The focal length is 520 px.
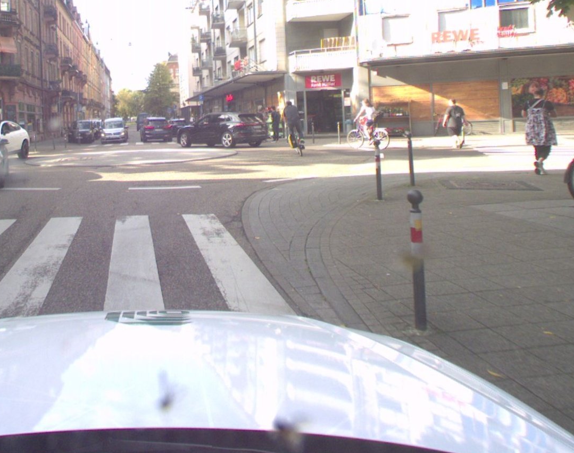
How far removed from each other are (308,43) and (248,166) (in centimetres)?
1576

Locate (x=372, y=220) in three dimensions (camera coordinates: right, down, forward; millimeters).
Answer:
(1020, -119, 7306)

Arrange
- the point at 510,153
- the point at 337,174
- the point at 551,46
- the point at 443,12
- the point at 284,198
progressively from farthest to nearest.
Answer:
the point at 443,12 → the point at 551,46 → the point at 510,153 → the point at 337,174 → the point at 284,198

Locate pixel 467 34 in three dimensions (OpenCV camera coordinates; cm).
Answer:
(748, -811, 2367)

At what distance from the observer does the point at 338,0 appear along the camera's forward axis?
26.1m

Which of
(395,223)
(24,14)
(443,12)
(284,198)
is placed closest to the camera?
(395,223)

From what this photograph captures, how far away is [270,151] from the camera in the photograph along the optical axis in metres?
19.5

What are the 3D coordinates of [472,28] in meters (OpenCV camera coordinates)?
(7.66, -8.35, 23.62)

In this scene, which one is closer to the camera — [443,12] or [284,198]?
[284,198]

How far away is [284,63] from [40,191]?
800 inches

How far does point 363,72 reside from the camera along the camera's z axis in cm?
2634

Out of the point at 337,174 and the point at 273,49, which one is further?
the point at 273,49

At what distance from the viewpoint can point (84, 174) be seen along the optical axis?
503 inches

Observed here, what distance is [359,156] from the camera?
16999 mm

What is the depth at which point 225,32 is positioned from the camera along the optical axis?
4073 cm

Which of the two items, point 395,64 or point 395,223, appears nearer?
point 395,223

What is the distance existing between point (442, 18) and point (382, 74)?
3607 mm

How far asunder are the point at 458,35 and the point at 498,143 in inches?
220

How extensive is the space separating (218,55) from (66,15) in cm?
2572

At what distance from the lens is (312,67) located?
2690cm

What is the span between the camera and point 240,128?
72.4 feet

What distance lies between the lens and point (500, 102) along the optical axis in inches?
1022

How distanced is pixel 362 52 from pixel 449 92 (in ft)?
13.8
